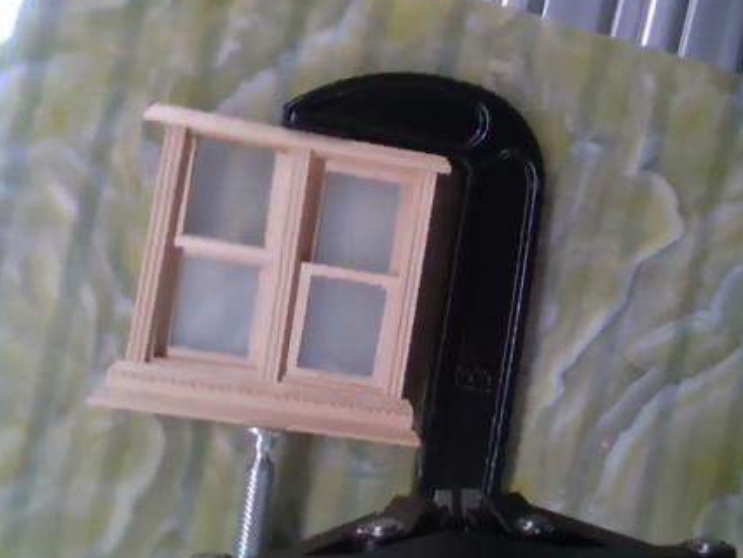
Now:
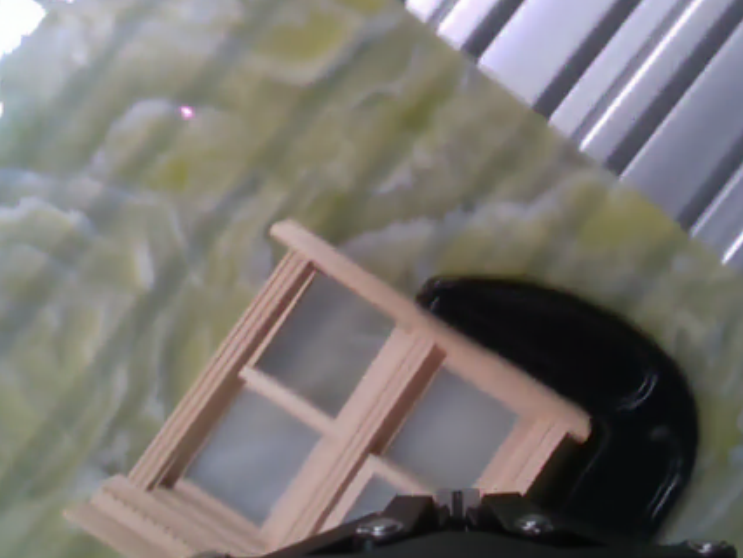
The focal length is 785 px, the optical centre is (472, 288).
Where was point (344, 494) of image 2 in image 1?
[296, 301]
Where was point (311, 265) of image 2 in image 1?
[189, 132]
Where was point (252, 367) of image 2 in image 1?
[182, 234]
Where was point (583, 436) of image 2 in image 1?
[448, 173]
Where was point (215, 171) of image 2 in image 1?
[84, 104]
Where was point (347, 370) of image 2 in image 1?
[258, 209]
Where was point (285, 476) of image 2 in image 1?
[249, 310]
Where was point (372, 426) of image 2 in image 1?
[292, 239]
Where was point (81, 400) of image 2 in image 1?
[64, 323]
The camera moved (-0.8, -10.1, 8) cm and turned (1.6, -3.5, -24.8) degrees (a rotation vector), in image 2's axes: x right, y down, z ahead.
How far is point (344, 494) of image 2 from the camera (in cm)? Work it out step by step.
Match in image 1: (296, 301)
Lens distortion: small
Without the rotation = (296, 301) rotated by (-1.6, 3.5, 24.8) degrees = (350, 258)
Disparity in y = 258 - 494 = -236 px
Pixels from centre = 258 - 288 = -30 px
Depth = (focal length * move down - pixels from centre * move ahead) / disparity = (785 * (-10.1) - (-30) * 8) / (-236) = (-7928.5 - (-240)) / (-236) = -7688.5 / (-236) = 32.6 cm
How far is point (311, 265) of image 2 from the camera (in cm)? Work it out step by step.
Match in image 1: (189, 132)
Lens distortion: small
Without the rotation = (189, 132) rotated by (-1.6, 3.5, 24.8) degrees = (326, 65)
Disparity in y = 65 - 265 = -200 px
Pixels from centre = 65 - 288 = -223 px
Depth = (focal length * move down - pixels from centre * move ahead) / disparity = (785 * (-10.1) - (-223) * 8) / (-200) = (-7928.5 - (-1784)) / (-200) = -6144.5 / (-200) = 30.7 cm
